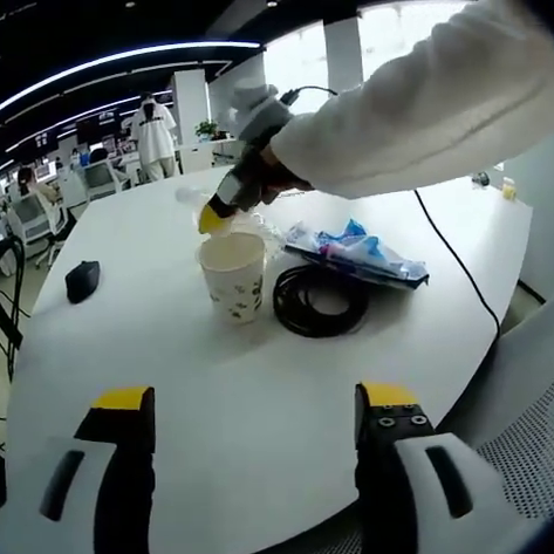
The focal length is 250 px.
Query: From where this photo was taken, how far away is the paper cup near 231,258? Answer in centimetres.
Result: 27 cm
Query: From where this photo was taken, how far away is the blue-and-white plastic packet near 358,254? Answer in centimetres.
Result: 25 cm
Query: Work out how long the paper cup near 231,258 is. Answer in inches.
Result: 4 in
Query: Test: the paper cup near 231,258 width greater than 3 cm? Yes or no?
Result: yes
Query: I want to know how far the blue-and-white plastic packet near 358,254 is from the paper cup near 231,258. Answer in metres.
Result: 0.14 m
